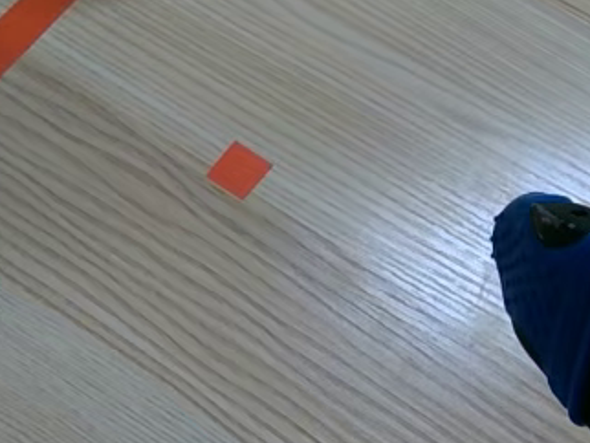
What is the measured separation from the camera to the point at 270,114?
308 millimetres

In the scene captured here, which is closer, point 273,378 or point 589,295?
point 589,295

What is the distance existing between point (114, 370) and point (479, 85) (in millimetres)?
198

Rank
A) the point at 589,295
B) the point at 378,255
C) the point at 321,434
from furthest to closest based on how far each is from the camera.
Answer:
the point at 378,255 > the point at 321,434 > the point at 589,295

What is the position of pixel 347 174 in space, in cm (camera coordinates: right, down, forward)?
(2.2, -2.0, 30.0)

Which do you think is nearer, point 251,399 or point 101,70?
point 251,399

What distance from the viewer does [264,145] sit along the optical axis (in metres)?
0.302

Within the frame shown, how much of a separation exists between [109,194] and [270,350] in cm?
9.0

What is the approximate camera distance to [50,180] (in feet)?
0.946

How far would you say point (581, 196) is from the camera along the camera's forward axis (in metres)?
0.307

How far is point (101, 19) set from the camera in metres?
0.317

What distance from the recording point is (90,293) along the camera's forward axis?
0.273m

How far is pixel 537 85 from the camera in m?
0.325

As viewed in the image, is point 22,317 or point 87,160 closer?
point 22,317

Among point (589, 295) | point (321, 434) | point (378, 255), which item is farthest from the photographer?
point (378, 255)

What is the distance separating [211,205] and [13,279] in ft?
0.262

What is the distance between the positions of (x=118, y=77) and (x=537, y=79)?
18.9 cm

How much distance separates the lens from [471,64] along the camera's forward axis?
326 millimetres

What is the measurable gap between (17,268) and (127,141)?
0.066m

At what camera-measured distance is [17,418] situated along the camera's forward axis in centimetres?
25.5

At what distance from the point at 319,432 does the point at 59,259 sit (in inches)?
4.65

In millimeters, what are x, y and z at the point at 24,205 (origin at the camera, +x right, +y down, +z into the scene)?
(-106, -6, 283)

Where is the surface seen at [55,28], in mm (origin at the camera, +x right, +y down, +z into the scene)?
(-105, -85, 313)
